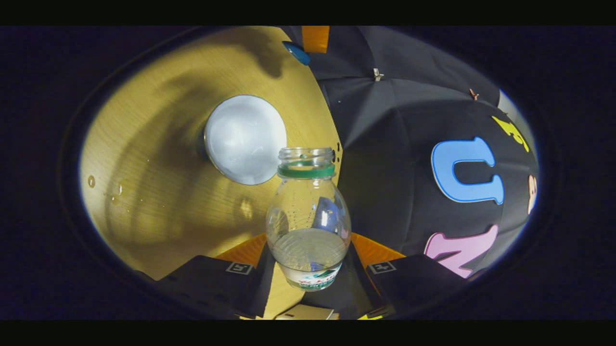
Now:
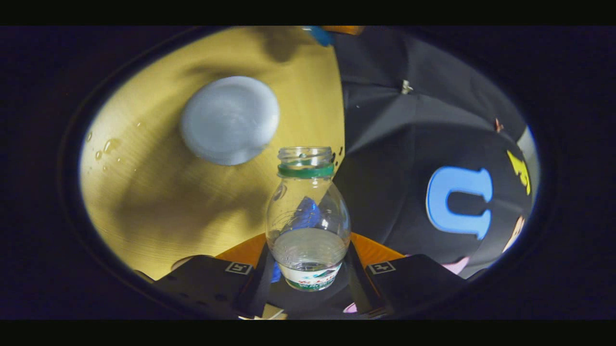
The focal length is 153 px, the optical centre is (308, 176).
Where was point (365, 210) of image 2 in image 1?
[378, 197]
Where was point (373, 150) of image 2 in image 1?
[368, 140]
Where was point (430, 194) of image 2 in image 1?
[436, 169]
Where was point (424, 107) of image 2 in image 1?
[402, 88]
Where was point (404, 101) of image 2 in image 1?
[380, 88]
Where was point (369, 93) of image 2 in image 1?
[346, 86]
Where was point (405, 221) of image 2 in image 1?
[418, 198]
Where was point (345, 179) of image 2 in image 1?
[351, 174]
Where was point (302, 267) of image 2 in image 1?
moved
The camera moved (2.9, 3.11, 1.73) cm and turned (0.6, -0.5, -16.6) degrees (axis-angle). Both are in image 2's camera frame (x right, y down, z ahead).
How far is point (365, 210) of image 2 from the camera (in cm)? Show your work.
Same point in image 1: (378, 197)
Lens distortion: too large to triangulate
Depth ≈ 48.7 cm
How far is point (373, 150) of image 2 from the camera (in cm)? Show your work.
Same point in image 1: (368, 140)
Lens distortion: too large to triangulate
Depth ≈ 51.4 cm
